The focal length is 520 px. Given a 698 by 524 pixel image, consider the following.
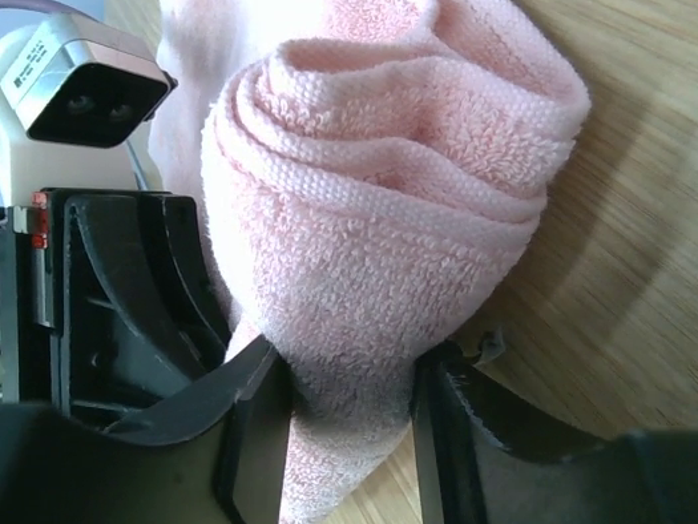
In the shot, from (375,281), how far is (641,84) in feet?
0.21

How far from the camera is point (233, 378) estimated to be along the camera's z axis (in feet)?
0.34

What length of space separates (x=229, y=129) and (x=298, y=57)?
19 mm

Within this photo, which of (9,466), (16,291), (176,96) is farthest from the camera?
(176,96)

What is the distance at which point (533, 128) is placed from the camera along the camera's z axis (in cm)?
10.0

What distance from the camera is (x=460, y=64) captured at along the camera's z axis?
10.5 centimetres

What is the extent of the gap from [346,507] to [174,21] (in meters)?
0.26

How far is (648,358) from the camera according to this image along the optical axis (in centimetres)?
10.1

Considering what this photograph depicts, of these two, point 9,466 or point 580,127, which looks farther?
point 580,127

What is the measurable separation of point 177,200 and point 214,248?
4.21 inches

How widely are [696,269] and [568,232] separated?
0.090 ft

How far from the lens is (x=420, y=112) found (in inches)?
4.17

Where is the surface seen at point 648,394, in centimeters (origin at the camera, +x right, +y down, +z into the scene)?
(6.0, 2.7, 10.2)

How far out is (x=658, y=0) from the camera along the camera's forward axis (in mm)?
94

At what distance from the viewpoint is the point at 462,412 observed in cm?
8.5

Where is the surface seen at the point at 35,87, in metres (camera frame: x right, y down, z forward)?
(-0.106, -0.059, 0.178)

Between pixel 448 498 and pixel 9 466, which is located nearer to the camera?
pixel 9 466

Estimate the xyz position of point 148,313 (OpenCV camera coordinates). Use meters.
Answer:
(-0.072, 0.019, 0.188)

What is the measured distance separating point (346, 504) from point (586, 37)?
18.8 centimetres

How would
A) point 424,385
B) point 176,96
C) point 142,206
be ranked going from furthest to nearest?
point 176,96, point 142,206, point 424,385

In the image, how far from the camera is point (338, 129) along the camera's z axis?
100mm

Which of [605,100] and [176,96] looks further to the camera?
[176,96]

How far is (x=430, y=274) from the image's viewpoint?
0.350 ft
